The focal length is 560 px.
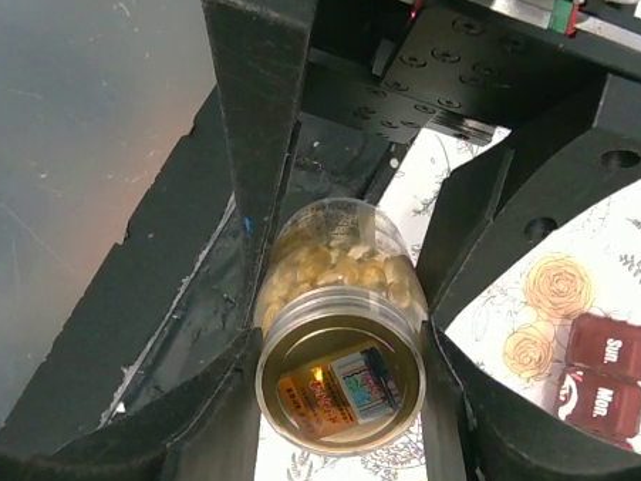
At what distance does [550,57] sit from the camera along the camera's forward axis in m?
0.111

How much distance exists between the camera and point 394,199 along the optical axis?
330 millimetres

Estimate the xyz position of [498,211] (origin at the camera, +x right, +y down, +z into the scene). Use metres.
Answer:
(0.046, -0.007, 0.142)

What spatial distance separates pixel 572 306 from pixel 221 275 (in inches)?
7.99

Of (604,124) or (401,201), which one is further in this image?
(401,201)

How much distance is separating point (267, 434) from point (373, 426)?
192mm

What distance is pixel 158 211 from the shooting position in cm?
35.4

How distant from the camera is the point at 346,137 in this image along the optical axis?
0.348 meters

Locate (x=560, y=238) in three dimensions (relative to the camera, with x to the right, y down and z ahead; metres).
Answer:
(0.136, -0.001, 0.309)

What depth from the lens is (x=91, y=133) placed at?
1.235 feet

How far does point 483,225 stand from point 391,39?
0.053m

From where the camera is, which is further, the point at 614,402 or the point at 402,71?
the point at 614,402

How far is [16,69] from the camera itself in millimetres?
399

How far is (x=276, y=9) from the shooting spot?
0.339 feet

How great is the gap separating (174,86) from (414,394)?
11.91 inches

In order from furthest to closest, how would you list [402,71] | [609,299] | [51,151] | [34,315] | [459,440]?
1. [51,151]
2. [34,315]
3. [609,299]
4. [402,71]
5. [459,440]

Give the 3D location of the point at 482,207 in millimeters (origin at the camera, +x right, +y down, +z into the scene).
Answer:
(44, -9, 148)

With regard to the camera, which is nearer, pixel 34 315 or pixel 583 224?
pixel 583 224

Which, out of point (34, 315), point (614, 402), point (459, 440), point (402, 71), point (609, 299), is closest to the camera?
point (459, 440)

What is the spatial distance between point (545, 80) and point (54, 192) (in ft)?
1.095

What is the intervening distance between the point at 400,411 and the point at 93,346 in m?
0.260

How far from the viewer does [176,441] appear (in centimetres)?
7.5

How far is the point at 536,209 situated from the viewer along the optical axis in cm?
13.8
